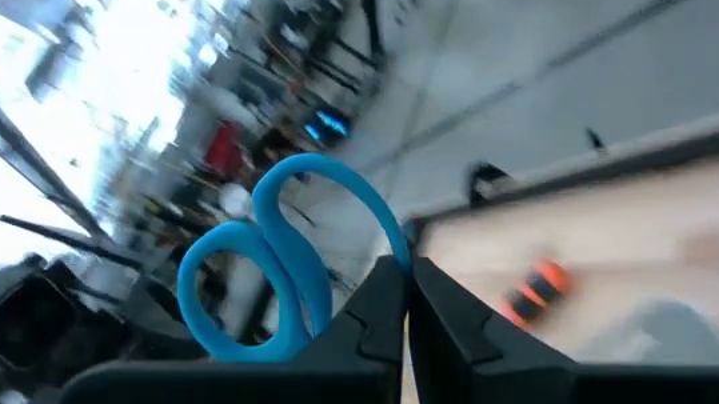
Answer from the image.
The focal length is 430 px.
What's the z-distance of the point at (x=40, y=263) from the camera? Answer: 0.25 m
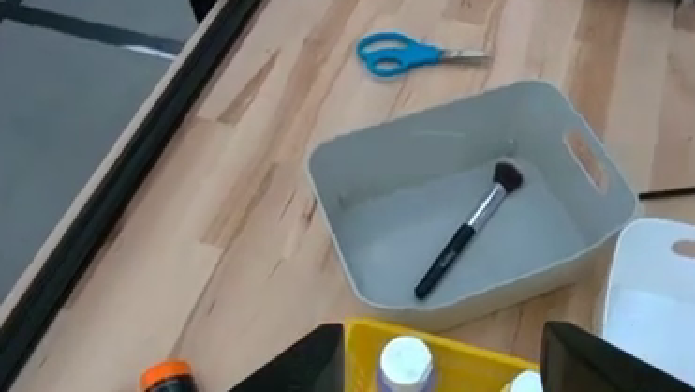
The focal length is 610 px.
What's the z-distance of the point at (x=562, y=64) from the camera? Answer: 0.57 m
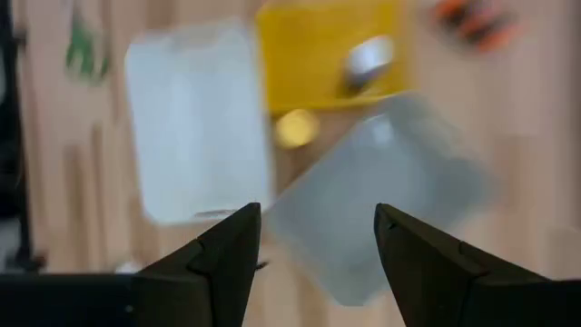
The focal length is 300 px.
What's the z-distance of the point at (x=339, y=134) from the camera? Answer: 0.38 m
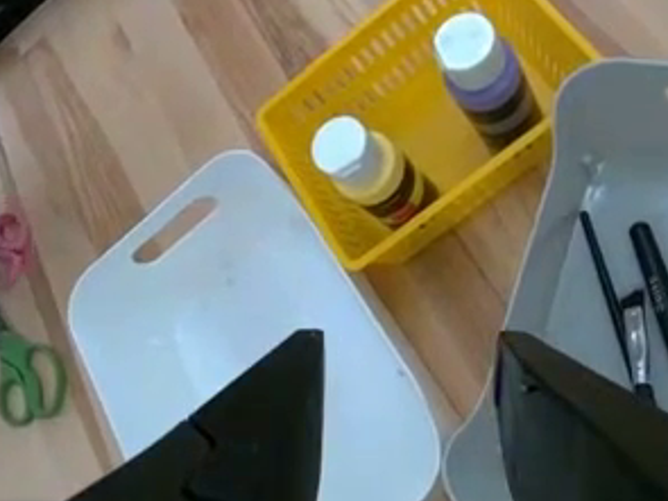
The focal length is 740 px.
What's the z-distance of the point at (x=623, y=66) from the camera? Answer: 0.30 m
